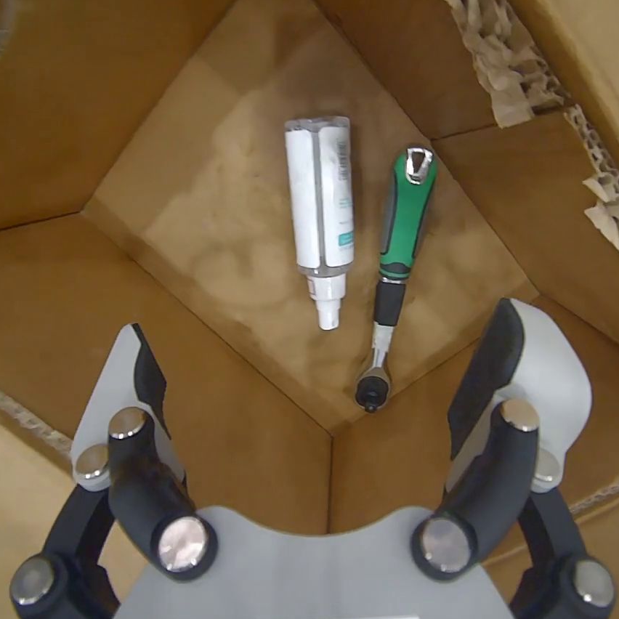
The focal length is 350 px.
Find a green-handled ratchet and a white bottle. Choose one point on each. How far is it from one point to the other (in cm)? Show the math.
Green-handled ratchet: pixel (402, 226), depth ≈ 24.2 cm
White bottle: pixel (320, 195), depth ≈ 21.8 cm
Difference across the image ≈ 5.7 cm
Depth difference = 24.2 - 21.8 = 2.4 cm
Straight-line distance = √(difference across the image² + depth difference²) = √(5.7² + 2.4²) = 6.2 cm
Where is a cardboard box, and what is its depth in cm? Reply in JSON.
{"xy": [21, 284], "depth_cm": 18.6}
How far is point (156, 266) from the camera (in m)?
0.277
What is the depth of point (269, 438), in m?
0.264
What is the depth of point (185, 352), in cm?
25.2
